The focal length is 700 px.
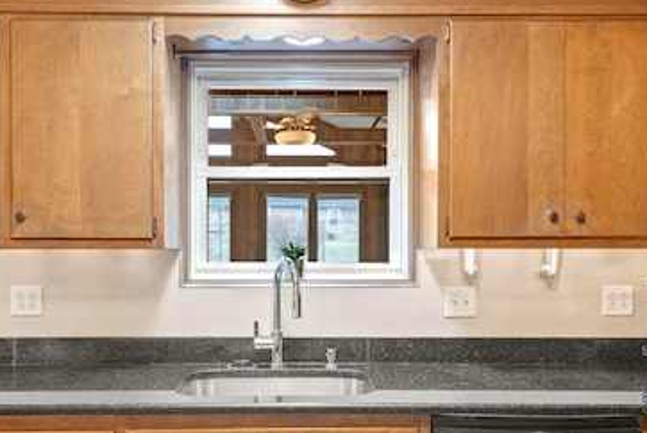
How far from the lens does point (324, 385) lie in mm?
2405

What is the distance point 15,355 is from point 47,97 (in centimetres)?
94

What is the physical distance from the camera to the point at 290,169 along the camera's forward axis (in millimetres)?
2673

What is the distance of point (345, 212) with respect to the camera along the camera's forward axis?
270 cm

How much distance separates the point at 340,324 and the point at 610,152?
1070 mm

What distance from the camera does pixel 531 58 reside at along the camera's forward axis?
7.41ft

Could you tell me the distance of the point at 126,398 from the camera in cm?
194

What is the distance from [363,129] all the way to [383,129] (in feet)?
0.25

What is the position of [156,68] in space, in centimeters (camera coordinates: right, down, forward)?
(-53, -46, 222)

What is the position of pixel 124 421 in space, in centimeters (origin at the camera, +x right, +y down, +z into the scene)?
(-55, 56, 188)

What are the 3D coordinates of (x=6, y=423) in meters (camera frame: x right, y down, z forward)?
(-0.87, 0.57, 1.86)

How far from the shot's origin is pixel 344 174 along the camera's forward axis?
2.68 m

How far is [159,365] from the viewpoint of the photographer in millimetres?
2444

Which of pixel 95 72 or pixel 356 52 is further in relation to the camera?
pixel 356 52

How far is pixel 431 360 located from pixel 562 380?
0.48 metres

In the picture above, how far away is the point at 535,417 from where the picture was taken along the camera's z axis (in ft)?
6.25

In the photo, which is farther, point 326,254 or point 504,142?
point 326,254

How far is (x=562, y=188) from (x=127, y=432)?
4.92 ft

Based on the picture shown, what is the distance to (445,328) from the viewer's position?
2.56 metres

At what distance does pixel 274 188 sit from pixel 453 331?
853mm
